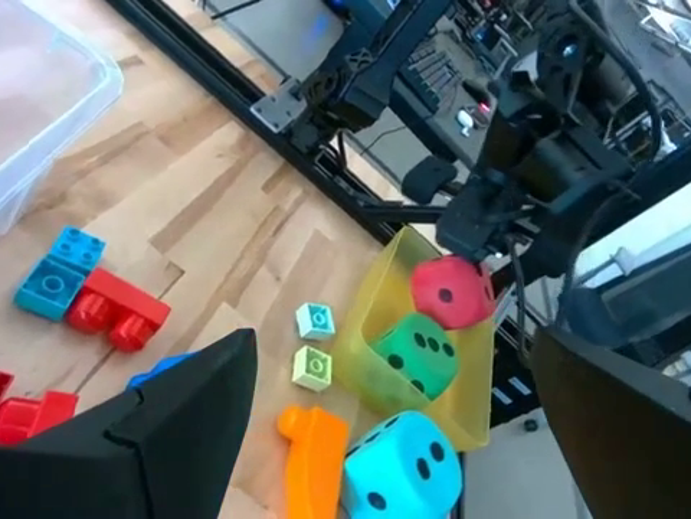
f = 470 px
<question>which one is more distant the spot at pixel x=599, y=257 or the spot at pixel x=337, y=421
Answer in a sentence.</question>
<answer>The spot at pixel x=599, y=257 is the more distant one.</answer>
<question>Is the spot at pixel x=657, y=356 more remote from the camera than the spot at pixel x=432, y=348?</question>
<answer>yes</answer>
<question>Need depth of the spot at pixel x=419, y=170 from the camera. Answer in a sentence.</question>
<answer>It's about 19.6 inches away.</answer>
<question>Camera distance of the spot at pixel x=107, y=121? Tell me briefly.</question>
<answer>19.1 inches from the camera.</answer>
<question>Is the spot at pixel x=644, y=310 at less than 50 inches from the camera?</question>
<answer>no</answer>
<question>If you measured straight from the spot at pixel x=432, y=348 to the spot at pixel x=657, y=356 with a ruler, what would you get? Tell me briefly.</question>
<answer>17.1 inches</answer>
